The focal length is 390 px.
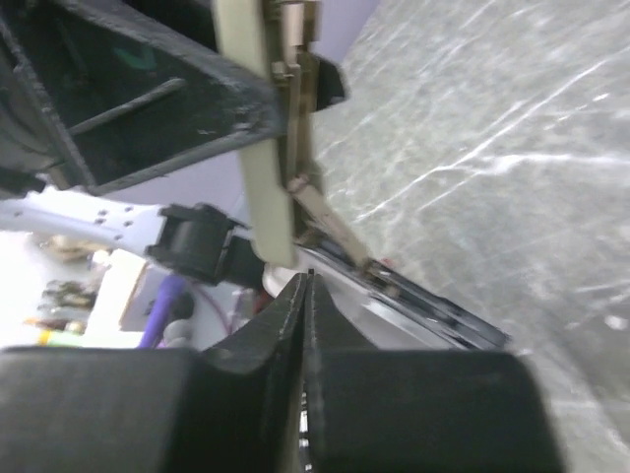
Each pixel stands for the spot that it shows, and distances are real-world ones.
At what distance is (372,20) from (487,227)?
0.412 meters

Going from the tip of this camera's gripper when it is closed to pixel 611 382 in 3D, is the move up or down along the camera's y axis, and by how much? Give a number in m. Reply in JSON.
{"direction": "down", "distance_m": 0.047}

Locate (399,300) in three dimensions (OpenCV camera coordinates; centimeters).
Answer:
(3.0, 2.6, 15.2)

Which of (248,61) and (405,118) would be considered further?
(405,118)

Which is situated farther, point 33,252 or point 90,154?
point 33,252

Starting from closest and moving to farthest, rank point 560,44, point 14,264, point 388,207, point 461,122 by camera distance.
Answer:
point 560,44 < point 461,122 < point 388,207 < point 14,264

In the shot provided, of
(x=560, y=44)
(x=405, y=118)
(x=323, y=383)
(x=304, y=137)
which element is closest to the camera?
(x=323, y=383)

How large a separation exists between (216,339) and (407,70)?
480mm

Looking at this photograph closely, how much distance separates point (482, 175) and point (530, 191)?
42 mm

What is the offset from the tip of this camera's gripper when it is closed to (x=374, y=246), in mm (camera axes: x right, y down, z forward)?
(53, -7, 204)

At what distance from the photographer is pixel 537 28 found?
27.5 centimetres

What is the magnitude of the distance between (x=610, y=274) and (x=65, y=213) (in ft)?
1.619

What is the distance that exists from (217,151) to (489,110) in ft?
0.783

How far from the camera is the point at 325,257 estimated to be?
14.8 cm

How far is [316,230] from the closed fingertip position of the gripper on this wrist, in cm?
2.0

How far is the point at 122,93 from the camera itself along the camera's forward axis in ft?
0.435

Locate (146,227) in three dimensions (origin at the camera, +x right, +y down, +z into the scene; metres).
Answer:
(-0.200, -0.008, 0.437)

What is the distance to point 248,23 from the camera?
0.348ft

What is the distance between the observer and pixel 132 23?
11.4 centimetres

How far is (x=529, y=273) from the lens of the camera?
0.219 m

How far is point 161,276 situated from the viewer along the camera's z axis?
833 mm

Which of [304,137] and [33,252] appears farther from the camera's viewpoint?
[33,252]

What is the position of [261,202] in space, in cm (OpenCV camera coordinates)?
(-2.2, -1.1, 13.8)

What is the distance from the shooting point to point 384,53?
0.471 metres

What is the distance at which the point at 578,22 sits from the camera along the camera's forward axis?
0.248m

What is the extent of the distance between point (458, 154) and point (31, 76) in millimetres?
267

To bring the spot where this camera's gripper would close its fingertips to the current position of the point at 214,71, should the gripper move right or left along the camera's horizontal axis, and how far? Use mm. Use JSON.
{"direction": "left", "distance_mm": 26}
